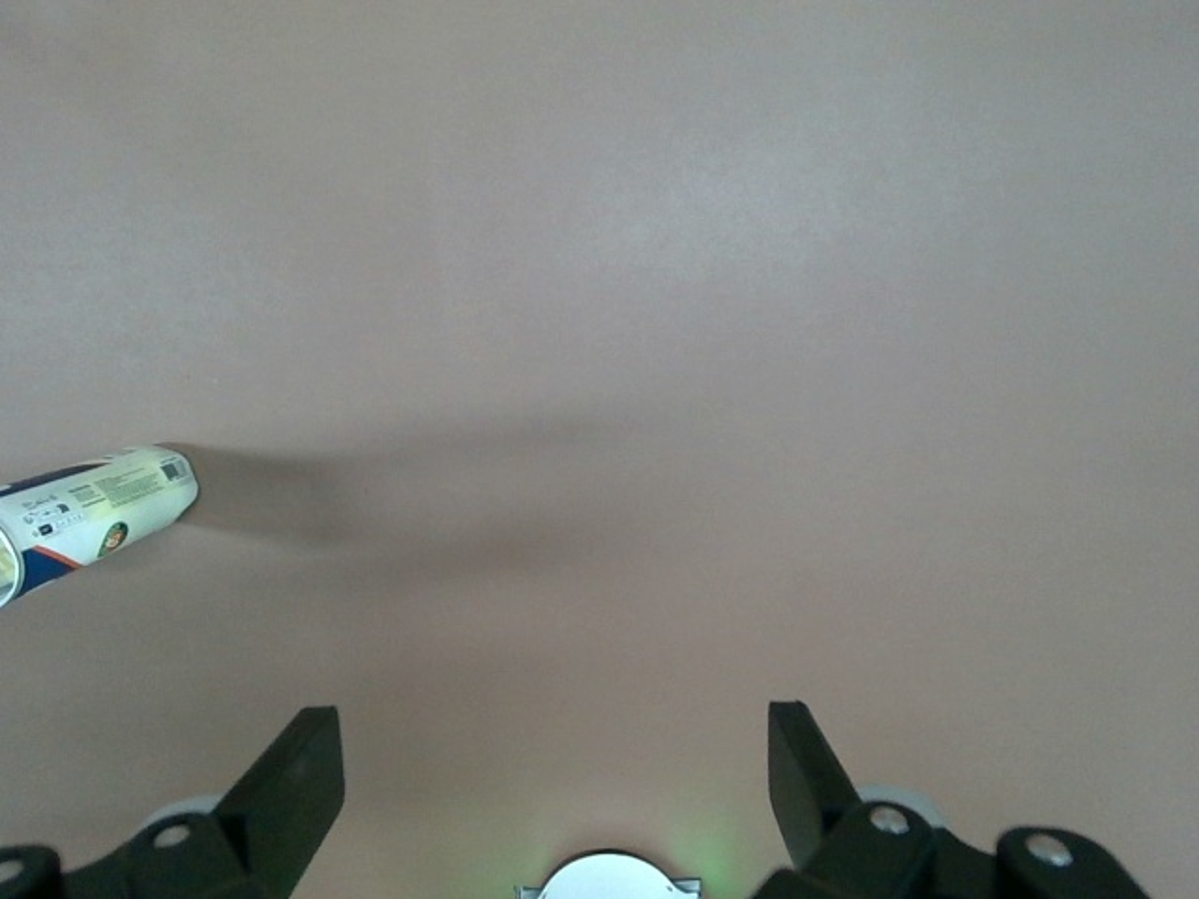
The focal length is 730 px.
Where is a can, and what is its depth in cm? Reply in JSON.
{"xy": [85, 515], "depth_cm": 50.9}
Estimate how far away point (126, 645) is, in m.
0.682
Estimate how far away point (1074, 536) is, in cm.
64.1
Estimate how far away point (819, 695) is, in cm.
67.8
